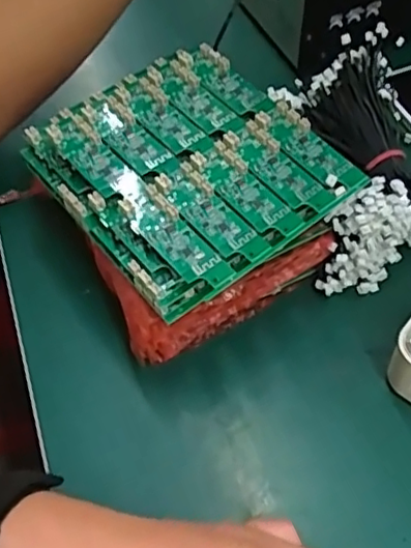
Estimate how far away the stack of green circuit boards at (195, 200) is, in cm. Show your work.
Edges: (124, 78), (282, 254)
Actual span ≈ 13.4 cm
Span in the image = √((282 − 124)² + (254 − 78)²) = 237 px
Focal length ≈ 640 px
Distance = focal length × actual span / span in the image = 640 × 13.4 / 237 = 36.2 cm
